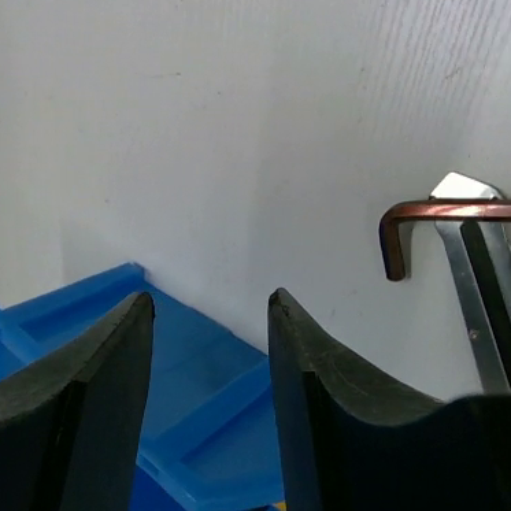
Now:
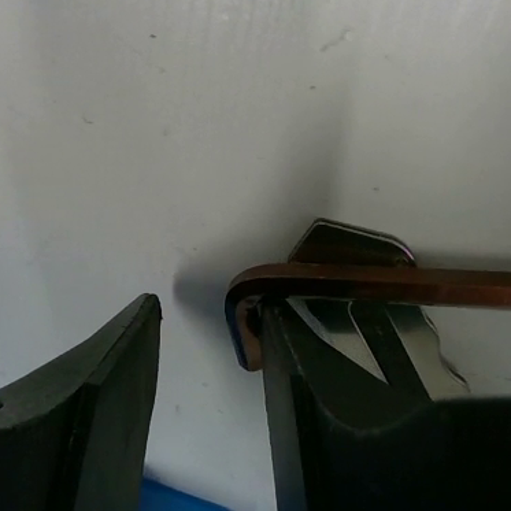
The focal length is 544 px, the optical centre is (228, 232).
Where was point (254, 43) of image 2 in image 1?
[421, 69]
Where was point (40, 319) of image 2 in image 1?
[266, 238]
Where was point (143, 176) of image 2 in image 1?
[350, 142]
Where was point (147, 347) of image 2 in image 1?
on the gripper
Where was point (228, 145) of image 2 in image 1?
[400, 125]
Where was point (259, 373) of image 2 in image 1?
[397, 283]
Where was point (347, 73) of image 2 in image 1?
[468, 86]
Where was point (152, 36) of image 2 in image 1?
[370, 65]
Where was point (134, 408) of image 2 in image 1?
on the gripper
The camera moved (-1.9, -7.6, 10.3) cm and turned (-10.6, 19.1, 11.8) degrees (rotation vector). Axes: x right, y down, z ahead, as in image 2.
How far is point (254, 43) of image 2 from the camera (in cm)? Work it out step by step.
Match in image 1: (421, 69)
Lens distortion: small
Without the rotation = (421, 69) rotated by (10.6, -19.1, -11.8) degrees = (192, -56)
Shift in y = -56 - 43 = -99 px
Pixels from centre = -56 - 232 = -288 px
Depth = (focal length * move down - pixels from centre * move ahead) / shift = (544 * (-7.6) - (-288) * 10.3) / (-99) = (-4134.4 - (-2966.4)) / (-99) = -1168 / (-99) = 11.8 cm
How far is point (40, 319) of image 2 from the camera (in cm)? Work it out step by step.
Match in image 1: (266, 238)
Lens distortion: small
Without the rotation = (266, 238) rotated by (10.6, -19.1, -11.8) degrees = (71, 146)
Shift in y = 146 - 319 = -173 px
Pixels from centre = 146 - 232 = -86 px
Depth = (focal length * move down - pixels from centre * move ahead) / shift = (544 * (-7.6) - (-86) * 10.3) / (-173) = (-4134.4 - (-885.8)) / (-173) = -3248.6 / (-173) = 18.8 cm
